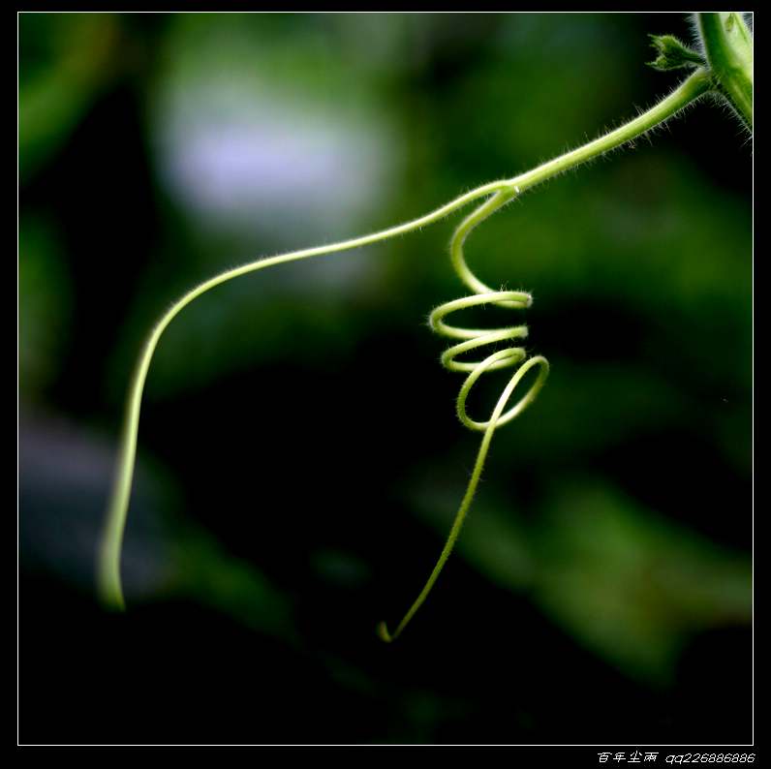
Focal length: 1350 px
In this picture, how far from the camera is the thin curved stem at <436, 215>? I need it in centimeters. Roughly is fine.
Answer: about 20 centimeters
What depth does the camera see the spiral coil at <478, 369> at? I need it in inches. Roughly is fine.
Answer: about 9 inches
